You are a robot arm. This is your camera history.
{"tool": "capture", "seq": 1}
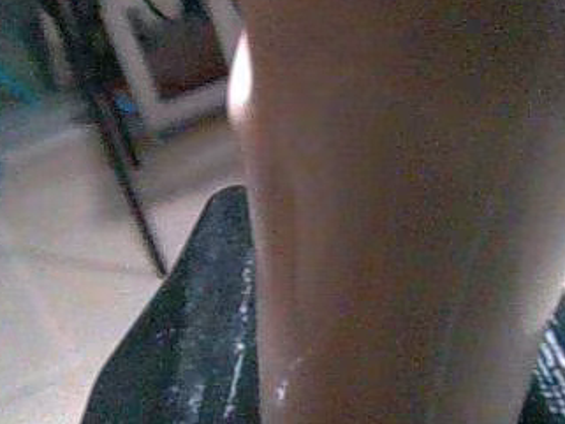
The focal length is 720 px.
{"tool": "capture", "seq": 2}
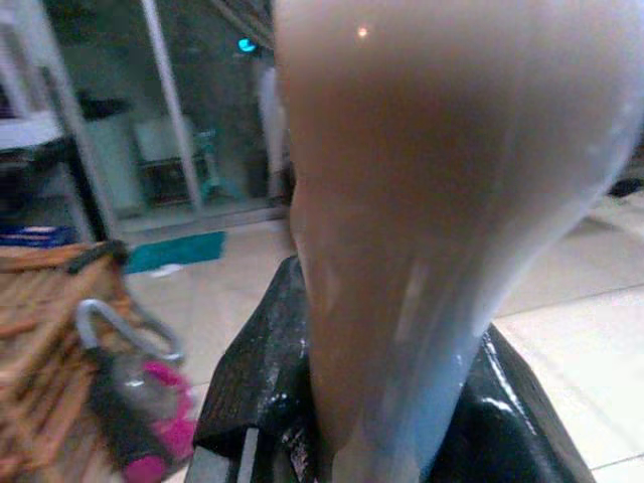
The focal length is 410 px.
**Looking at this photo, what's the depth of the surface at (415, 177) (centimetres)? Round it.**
5cm

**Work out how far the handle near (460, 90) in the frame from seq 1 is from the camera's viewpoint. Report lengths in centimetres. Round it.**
6cm

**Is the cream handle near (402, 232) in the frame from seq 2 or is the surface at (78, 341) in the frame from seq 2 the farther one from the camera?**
the surface at (78, 341) in the frame from seq 2

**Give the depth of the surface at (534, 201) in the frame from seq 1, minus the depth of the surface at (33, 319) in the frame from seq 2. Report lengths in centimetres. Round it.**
-79cm

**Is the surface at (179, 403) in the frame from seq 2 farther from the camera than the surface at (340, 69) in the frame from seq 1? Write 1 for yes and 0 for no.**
1

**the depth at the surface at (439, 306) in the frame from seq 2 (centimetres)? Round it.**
6cm

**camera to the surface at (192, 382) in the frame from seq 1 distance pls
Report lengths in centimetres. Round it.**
6cm

